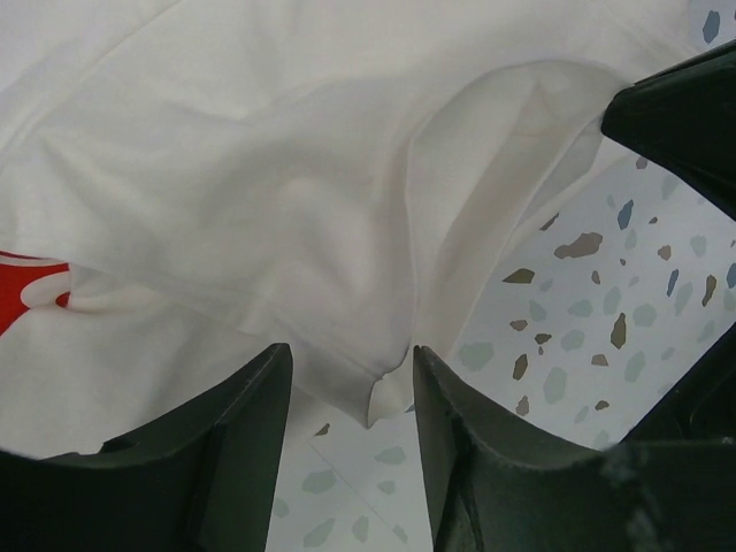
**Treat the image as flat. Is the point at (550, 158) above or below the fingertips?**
Above.

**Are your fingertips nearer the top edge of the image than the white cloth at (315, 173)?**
No.

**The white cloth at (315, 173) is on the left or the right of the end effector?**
Left.

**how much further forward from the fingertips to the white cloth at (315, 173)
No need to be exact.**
5 cm.

